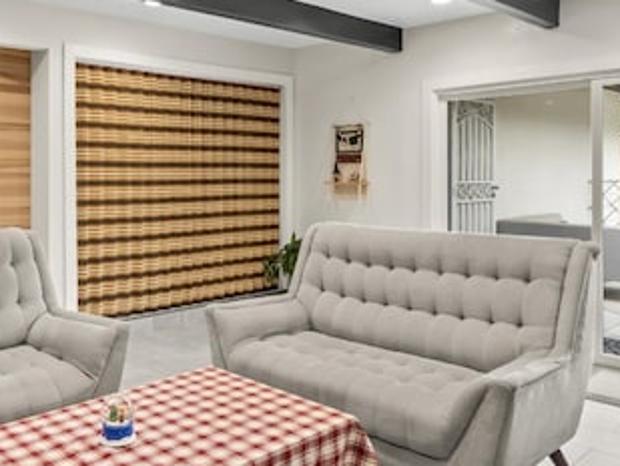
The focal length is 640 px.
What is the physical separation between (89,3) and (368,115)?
2568 mm

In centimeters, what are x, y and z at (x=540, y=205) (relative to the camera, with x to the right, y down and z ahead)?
(239, -32, 733)

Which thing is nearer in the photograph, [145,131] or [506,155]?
[145,131]

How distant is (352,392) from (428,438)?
35cm

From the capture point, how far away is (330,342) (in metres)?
3.33

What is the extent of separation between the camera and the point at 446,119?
5327 mm

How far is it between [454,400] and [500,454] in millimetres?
210

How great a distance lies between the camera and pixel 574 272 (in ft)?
9.57

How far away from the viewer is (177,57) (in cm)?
514

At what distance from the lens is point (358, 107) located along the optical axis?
5769 millimetres

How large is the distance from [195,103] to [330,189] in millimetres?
1490

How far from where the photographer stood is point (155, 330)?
206 inches

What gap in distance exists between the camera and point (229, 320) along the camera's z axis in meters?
3.21

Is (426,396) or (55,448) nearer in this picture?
(55,448)

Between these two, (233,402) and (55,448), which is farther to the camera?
(233,402)

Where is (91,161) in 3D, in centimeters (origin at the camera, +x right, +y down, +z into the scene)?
(-170, -55, 476)

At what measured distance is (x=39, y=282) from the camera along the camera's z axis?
10.7 ft

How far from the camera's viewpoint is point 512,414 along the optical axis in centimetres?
232

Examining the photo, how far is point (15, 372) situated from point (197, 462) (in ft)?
3.98

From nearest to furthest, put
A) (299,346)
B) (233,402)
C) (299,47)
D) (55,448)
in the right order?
1. (55,448)
2. (233,402)
3. (299,346)
4. (299,47)

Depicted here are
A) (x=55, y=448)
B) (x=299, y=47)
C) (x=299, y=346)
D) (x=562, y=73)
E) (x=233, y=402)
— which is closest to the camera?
(x=55, y=448)

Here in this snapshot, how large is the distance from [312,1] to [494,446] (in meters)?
3.19

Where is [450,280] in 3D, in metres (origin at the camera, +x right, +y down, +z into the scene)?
(0.64, 0.21, 3.24)
